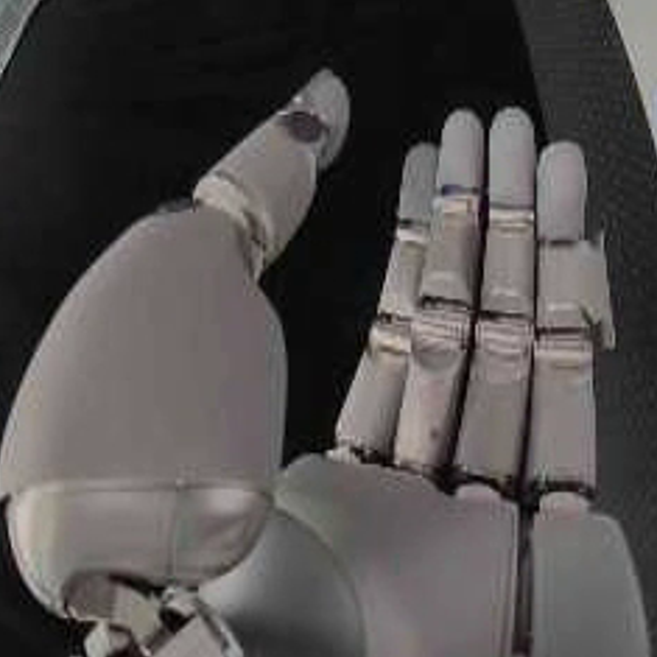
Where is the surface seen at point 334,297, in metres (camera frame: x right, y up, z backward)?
(0.010, 0.042, -0.662)

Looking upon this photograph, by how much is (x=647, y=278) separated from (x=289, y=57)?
0.796 meters

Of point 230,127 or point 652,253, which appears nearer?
point 652,253

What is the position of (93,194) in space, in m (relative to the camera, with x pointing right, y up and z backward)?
(-0.581, 0.246, -0.809)

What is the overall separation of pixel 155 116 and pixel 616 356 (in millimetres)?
960

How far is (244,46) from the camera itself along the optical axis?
80.0 centimetres

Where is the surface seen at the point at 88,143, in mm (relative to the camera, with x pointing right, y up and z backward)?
(-646, 373, -845)

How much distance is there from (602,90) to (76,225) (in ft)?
3.333

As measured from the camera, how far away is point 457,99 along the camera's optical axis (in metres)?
0.677

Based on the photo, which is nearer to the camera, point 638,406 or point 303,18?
point 638,406

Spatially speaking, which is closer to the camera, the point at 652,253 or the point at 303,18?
the point at 652,253

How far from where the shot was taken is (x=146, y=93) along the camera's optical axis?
83.3cm

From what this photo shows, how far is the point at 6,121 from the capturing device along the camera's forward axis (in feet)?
3.144

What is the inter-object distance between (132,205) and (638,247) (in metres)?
0.886

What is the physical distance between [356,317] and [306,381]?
12.1 cm

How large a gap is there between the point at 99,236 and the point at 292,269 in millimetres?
484

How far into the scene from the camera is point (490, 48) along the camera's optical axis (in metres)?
0.684

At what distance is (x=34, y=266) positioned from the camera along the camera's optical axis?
0.812 m

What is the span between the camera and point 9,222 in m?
0.862

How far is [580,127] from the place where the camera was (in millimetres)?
264

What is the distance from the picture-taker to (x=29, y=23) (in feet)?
3.471
